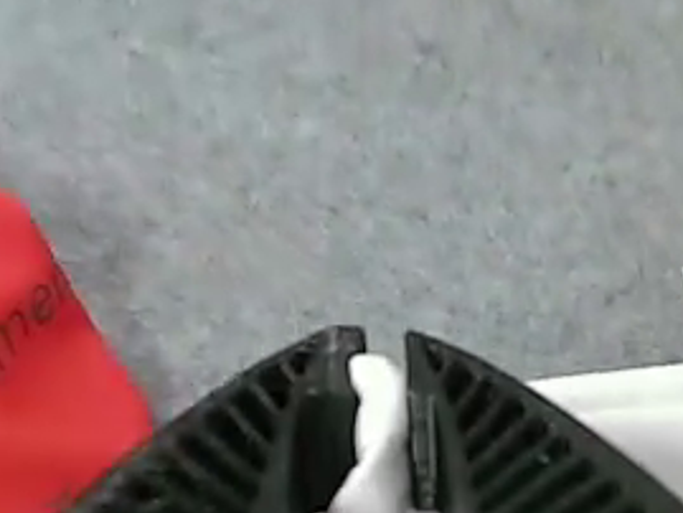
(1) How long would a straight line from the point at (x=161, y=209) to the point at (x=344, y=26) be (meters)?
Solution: 0.126 meters
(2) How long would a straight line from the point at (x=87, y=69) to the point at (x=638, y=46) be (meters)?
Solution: 0.255 meters
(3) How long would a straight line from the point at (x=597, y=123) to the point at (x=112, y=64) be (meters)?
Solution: 0.216 meters
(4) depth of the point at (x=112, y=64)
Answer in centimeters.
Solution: 50.5 centimeters
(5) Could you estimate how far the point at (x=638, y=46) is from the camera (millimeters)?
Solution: 541 millimeters
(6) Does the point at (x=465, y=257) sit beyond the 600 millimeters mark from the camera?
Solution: no
